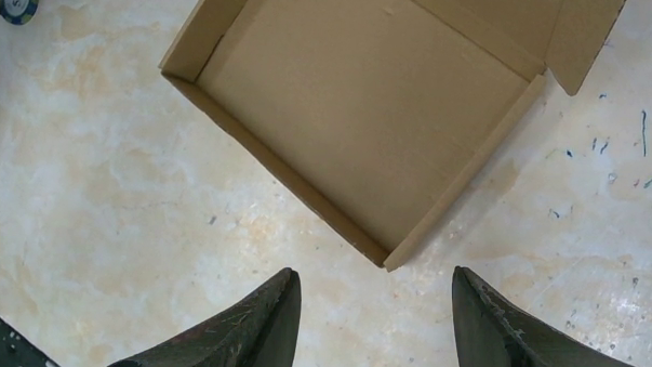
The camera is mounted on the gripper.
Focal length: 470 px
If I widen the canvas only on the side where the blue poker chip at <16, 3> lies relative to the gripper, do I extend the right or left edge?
Left.
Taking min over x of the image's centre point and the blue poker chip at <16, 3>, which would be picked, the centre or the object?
The object.
